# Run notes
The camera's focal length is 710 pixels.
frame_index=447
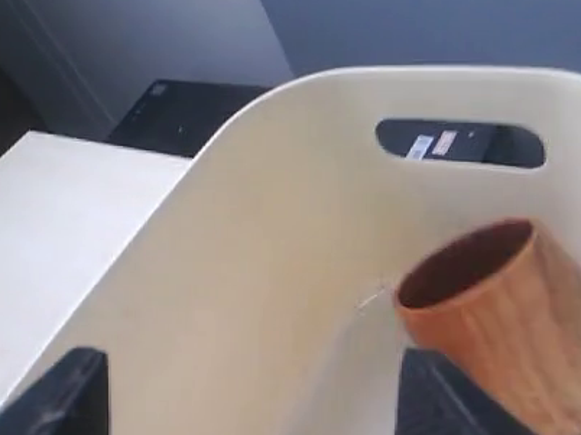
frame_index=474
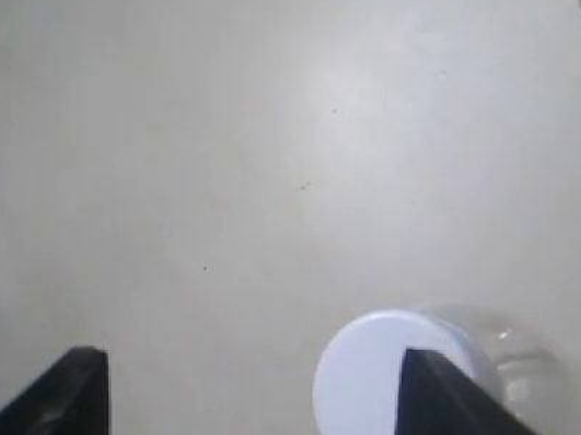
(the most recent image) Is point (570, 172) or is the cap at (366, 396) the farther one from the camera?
Point (570, 172).
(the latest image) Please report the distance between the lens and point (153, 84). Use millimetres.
Around 442mm.
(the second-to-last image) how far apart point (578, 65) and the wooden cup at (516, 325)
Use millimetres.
Around 509mm.
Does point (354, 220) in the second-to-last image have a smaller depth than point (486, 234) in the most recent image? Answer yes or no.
No.
